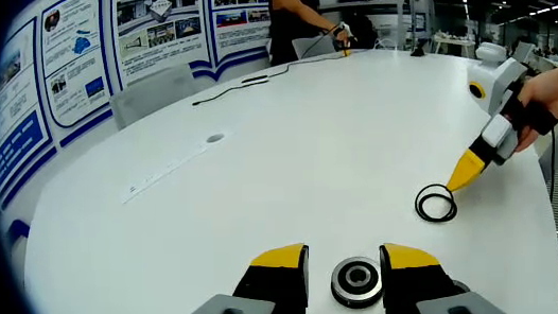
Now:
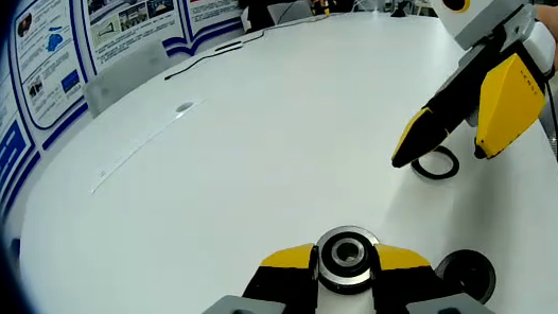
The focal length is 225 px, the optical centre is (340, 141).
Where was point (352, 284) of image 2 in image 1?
[363, 299]
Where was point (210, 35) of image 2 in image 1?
[235, 62]
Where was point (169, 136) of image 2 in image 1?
[201, 164]
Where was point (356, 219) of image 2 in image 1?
[368, 251]
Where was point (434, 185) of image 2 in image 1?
[433, 226]
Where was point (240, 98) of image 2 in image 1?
[268, 135]
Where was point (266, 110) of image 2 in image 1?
[293, 151]
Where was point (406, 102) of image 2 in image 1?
[419, 149]
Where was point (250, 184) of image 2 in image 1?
[279, 216]
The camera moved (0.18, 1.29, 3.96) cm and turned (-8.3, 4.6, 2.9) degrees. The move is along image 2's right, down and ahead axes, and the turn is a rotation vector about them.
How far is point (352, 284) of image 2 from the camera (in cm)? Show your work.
In image 1: (363, 299)
Lens distortion: too large to triangulate
Estimated depth ≈ 10.7 cm
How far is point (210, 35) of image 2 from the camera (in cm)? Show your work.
In image 1: (235, 62)
Lens distortion: too large to triangulate
Estimated depth ≈ 187.1 cm
